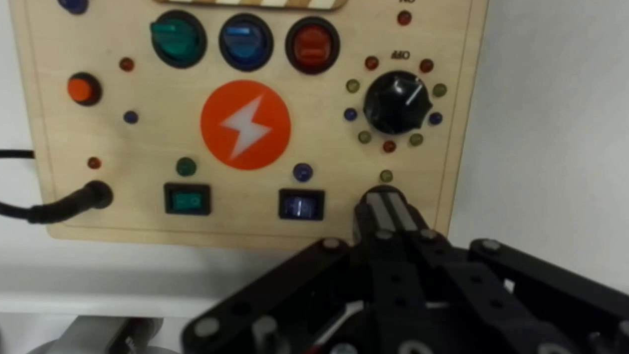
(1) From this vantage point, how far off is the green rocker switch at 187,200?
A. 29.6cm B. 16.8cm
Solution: B.
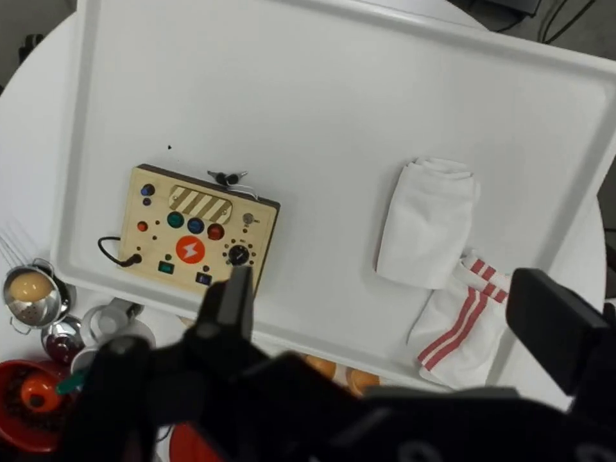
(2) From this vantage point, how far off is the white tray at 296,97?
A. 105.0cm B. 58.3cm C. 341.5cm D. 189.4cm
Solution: B.
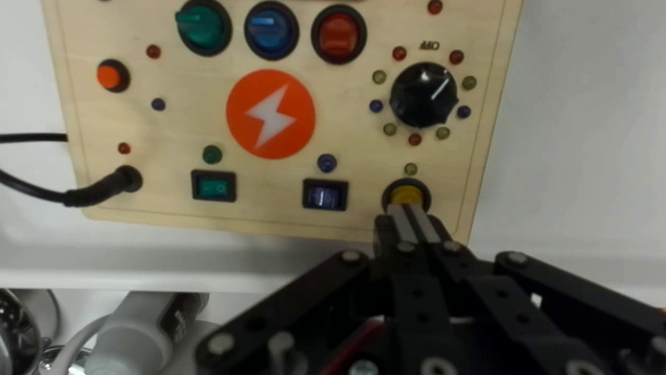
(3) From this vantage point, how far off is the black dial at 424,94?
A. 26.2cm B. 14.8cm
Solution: B.
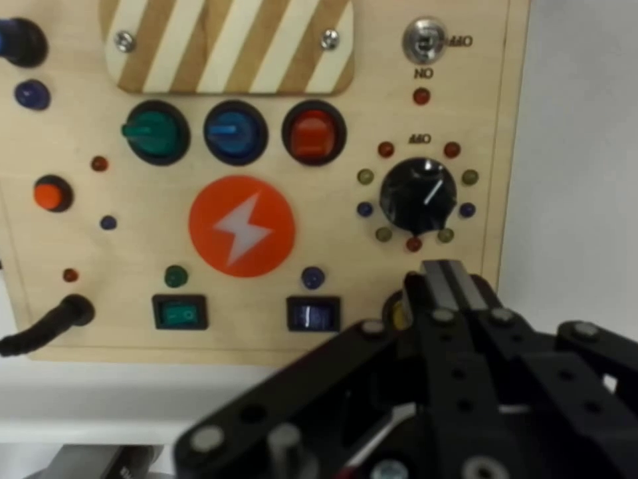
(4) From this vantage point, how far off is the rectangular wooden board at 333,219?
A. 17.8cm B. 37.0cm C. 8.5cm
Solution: A.
